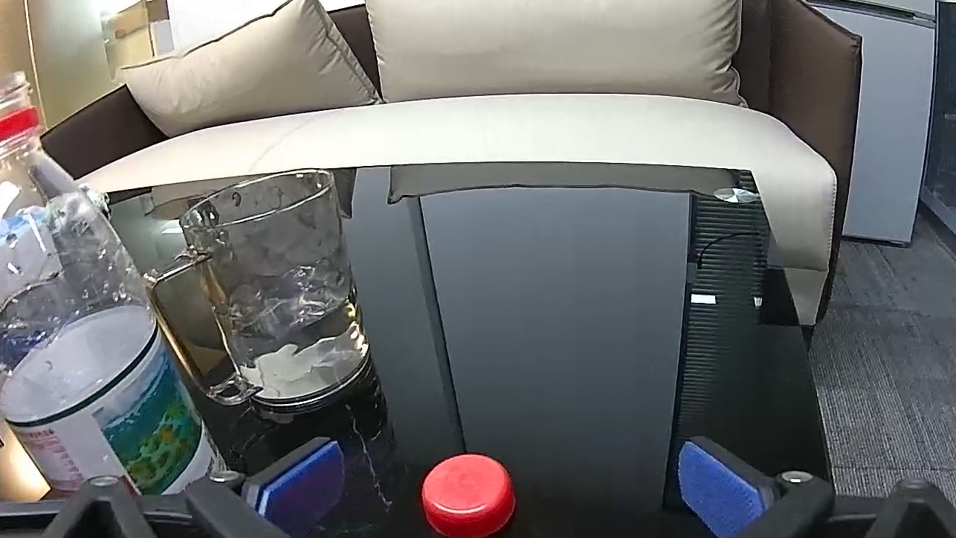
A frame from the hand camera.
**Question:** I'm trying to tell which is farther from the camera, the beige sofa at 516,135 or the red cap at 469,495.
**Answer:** The beige sofa.

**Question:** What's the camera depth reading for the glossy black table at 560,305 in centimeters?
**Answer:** Roughly 32.9 centimeters.

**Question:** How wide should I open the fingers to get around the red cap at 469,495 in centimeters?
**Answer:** Roughly 3.4 centimeters.

